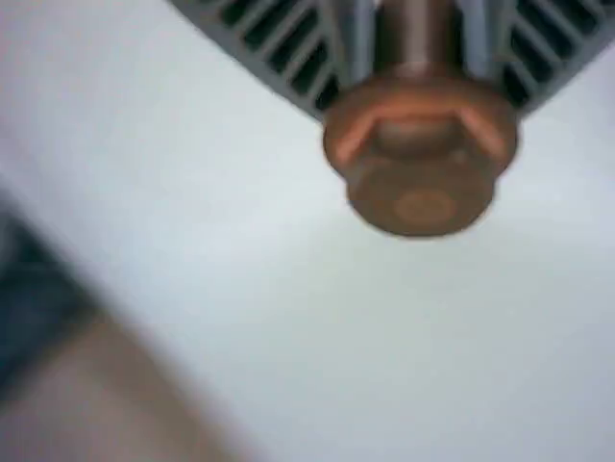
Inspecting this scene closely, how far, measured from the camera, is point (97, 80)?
0.128m

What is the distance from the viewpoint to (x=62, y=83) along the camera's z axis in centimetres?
12.9

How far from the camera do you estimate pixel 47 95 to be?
0.130 metres

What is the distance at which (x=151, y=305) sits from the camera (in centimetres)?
15.7

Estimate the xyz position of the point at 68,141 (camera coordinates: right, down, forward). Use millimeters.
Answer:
(-74, -28, 135)

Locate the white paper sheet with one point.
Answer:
(289, 290)

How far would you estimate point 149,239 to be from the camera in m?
0.147

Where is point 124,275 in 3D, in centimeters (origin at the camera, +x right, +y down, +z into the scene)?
(-6.4, 1.5, 15.3)

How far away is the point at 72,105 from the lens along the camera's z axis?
0.131 m

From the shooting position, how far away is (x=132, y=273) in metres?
0.152

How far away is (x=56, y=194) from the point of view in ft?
0.465
